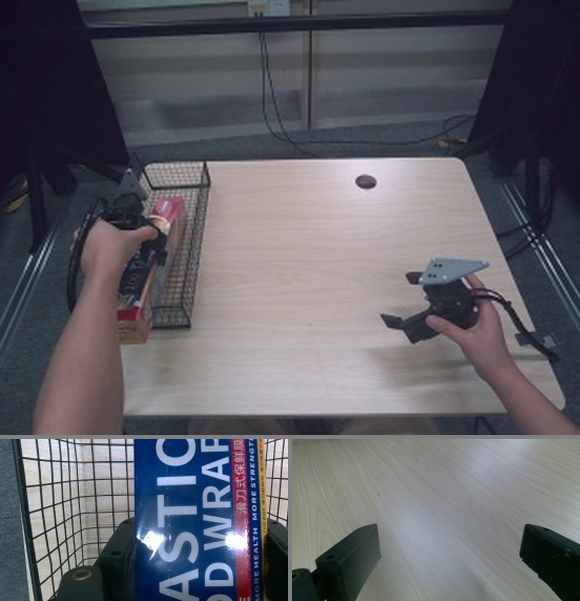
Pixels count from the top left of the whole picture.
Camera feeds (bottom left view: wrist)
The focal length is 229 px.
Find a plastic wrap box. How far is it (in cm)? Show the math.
Pixel: (200, 498)
Endpoints: (135, 520), (266, 517)
Size in the image = √((266 − 135)² + (520 − 517)²) = 131 px
Actual size ≈ 4.7 cm
Distance from the camera = focal length × actual size / size in the image = 229 × 4.7 / 131 = 8.2 cm
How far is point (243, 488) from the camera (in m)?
0.08
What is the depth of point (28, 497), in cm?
18.2
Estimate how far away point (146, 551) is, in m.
0.08
